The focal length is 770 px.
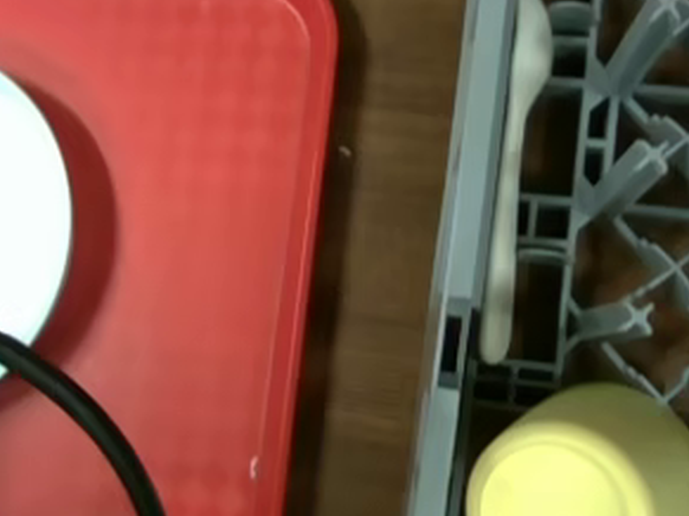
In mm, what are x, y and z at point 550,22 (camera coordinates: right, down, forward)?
(88, -100, 333)

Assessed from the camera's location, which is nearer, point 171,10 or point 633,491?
point 633,491

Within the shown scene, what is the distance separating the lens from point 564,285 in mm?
323

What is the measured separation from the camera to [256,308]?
0.35 meters

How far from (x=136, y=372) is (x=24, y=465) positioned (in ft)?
0.23

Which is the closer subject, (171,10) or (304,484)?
(304,484)

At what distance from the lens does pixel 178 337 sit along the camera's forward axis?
35.8cm

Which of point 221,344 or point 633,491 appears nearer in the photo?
point 633,491

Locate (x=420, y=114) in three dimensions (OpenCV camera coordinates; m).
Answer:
(0.035, -0.066, 0.359)

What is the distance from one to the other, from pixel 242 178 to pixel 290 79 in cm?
5.2

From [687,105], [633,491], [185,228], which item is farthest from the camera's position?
[185,228]

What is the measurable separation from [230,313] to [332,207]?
0.225ft

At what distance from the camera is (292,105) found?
36.4cm

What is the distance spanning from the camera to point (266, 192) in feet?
1.18

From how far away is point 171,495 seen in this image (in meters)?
0.35

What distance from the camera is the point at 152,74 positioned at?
14.79 inches

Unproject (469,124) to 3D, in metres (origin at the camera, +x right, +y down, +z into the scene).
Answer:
(0.040, -0.043, 0.253)

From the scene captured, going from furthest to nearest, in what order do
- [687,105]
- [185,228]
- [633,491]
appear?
1. [185,228]
2. [687,105]
3. [633,491]

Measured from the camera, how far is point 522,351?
32.8 cm

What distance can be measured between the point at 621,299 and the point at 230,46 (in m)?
0.21

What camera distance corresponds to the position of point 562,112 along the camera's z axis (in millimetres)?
344

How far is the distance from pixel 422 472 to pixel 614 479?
0.186ft

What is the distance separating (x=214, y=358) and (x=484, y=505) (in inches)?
6.26
